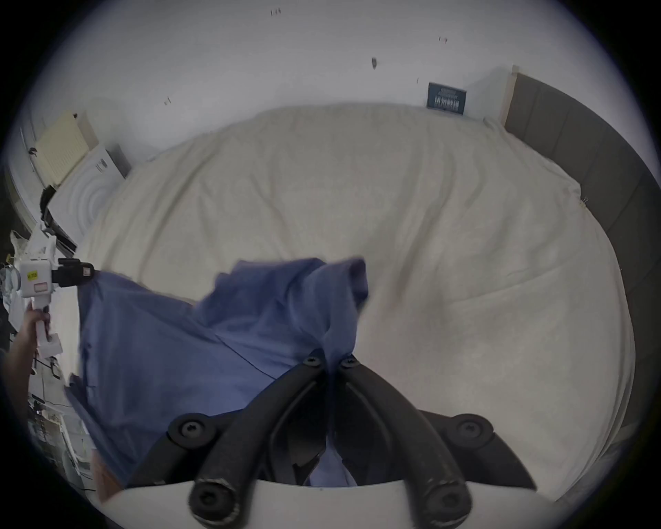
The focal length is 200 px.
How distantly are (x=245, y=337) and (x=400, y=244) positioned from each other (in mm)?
189

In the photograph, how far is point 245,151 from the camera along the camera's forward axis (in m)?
0.393

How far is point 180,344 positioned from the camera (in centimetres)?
17.1

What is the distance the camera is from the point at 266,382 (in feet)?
0.494

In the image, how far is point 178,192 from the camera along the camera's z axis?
343mm

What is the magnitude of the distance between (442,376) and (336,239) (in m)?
0.178

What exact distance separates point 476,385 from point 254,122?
853 millimetres

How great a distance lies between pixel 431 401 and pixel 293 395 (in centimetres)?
13.7

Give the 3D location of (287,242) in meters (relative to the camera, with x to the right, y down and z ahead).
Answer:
(-0.050, -0.027, 0.226)

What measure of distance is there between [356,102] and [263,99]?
1.294 feet

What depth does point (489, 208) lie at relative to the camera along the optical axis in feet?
0.735

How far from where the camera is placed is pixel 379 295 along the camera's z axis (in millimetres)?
182

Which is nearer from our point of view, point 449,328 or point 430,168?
point 449,328

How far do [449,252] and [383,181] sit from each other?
0.144 m

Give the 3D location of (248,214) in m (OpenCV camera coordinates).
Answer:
(-0.120, -0.074, 0.263)

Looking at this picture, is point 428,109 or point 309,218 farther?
point 428,109

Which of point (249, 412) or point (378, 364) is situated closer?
point (249, 412)

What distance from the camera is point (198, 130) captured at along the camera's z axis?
686 millimetres

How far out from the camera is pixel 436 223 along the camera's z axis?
0.219 metres

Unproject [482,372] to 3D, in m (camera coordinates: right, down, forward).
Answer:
(0.145, 0.102, 0.130)

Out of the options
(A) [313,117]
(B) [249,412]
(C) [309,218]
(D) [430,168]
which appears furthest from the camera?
(A) [313,117]

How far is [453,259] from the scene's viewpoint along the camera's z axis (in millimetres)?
191

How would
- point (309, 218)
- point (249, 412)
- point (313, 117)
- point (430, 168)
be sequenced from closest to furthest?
1. point (249, 412)
2. point (309, 218)
3. point (430, 168)
4. point (313, 117)
